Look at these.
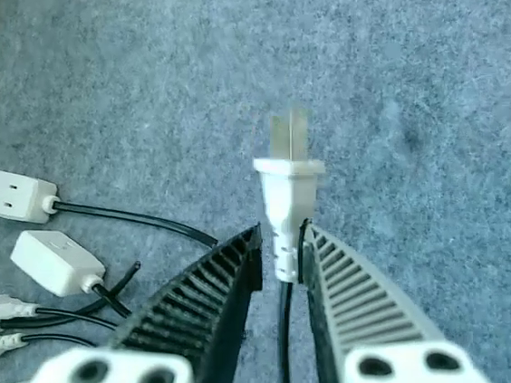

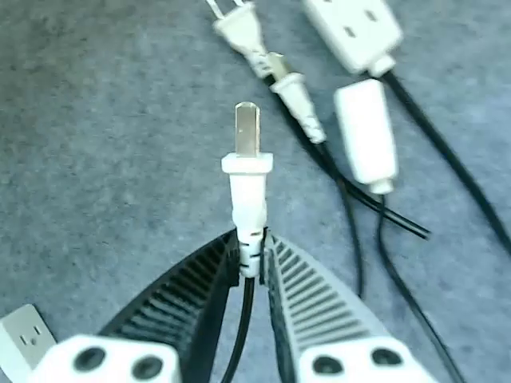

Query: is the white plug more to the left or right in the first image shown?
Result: left
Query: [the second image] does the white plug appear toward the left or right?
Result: right
